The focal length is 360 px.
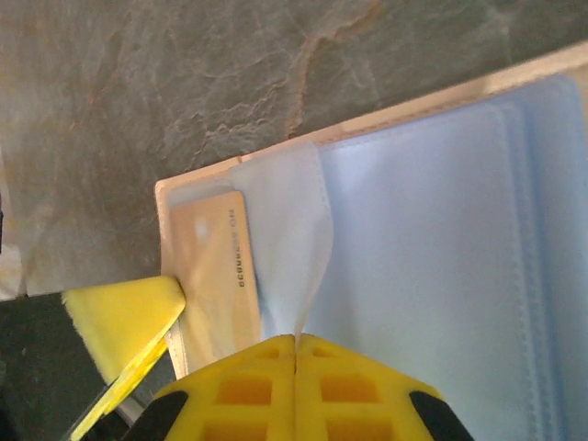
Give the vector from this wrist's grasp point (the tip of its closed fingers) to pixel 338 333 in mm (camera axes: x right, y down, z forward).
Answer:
(11, -3, 5)

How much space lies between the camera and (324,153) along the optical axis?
9.3 centimetres

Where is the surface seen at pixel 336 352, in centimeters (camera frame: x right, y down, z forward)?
(0.9, 3.0, 8.0)

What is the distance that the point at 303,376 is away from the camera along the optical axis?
0.228 feet

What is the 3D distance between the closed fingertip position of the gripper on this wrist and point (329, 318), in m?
0.01

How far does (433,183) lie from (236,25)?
0.08 m

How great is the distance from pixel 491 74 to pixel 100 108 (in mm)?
201

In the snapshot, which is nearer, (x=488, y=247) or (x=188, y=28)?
(x=488, y=247)

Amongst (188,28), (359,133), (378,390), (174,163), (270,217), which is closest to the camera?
(378,390)

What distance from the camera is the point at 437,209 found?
7.5 cm

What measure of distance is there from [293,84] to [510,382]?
88 millimetres

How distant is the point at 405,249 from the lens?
8.1 centimetres

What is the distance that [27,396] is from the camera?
0.377 ft

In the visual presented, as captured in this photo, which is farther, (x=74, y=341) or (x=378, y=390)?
(x=74, y=341)

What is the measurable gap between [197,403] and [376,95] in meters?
0.07

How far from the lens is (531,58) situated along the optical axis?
62 millimetres

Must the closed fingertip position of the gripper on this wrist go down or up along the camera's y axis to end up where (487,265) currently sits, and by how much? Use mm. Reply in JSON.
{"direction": "up", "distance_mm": 26}

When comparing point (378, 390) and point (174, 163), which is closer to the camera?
point (378, 390)

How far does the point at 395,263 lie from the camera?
0.08 meters

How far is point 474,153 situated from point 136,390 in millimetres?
242

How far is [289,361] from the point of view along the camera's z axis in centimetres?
7.6

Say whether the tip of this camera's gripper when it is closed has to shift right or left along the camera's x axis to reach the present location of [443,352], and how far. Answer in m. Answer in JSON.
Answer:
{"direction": "right", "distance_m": 0.032}

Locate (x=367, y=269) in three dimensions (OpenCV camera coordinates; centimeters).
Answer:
(1.7, 1.3, 8.9)

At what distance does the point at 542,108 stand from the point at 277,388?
6.8cm

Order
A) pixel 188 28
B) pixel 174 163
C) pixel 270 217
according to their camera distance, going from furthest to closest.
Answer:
pixel 174 163 > pixel 188 28 > pixel 270 217

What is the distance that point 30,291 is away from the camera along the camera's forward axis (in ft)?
1.45

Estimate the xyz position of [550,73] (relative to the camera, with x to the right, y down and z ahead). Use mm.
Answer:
(43, -25, 60)
